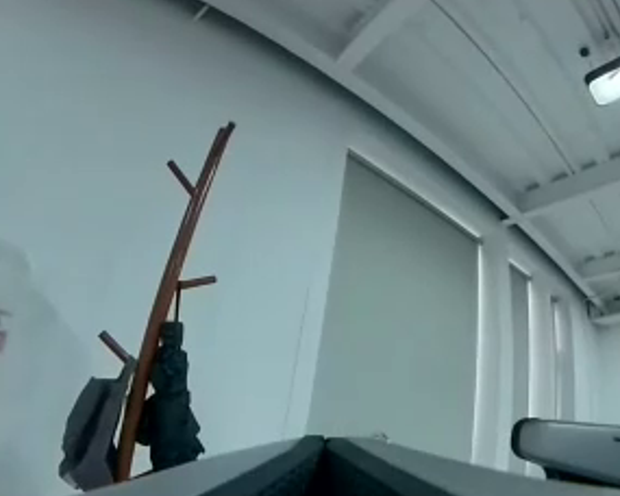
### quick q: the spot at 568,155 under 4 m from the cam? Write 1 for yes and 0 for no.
1

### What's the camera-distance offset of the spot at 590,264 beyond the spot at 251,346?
Roughly 2.01 m farther from the camera.

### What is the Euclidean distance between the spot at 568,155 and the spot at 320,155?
It's about 1.90 m.

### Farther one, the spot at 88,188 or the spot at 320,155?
The spot at 320,155.

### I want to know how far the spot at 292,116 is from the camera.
About 1.62 m from the camera.

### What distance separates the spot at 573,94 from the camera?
Somewhere near 1.60 m.

